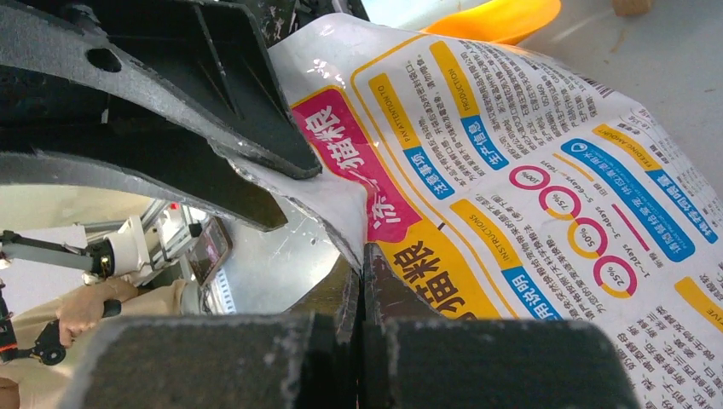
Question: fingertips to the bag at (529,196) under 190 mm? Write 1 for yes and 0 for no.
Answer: 1

